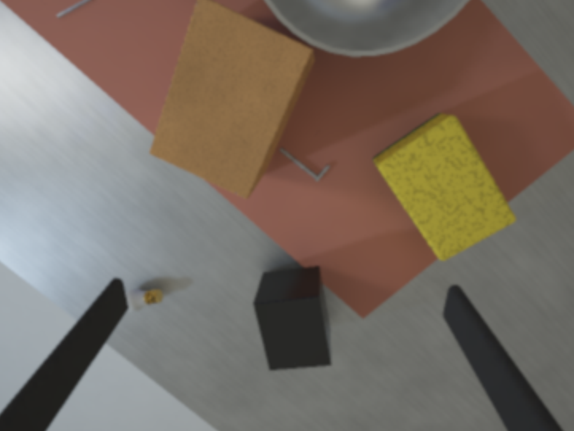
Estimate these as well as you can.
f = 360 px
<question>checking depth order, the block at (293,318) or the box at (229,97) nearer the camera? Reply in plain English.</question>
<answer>Pretty sure it's the box.</answer>
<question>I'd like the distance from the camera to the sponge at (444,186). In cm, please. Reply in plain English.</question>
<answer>I'd estimate 28.6 cm.</answer>
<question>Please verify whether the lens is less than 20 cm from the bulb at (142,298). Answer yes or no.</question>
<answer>no</answer>
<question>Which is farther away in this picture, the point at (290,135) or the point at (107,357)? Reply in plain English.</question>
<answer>The farther one is the point at (107,357).</answer>
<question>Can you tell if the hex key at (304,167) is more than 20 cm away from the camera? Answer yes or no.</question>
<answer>yes</answer>
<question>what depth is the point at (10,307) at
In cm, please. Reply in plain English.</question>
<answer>The depth is 159.7 cm.</answer>
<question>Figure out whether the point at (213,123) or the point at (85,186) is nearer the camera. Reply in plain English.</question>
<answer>Closer: the point at (213,123)</answer>
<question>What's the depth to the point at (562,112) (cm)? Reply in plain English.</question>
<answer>That's 29.5 cm.</answer>
